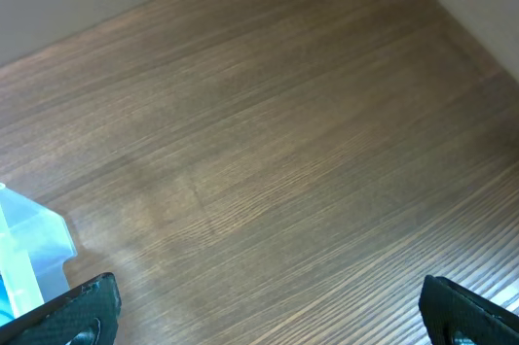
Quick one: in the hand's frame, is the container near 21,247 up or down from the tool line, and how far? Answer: Down: 93 millimeters
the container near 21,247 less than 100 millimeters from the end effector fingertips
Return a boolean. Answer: False
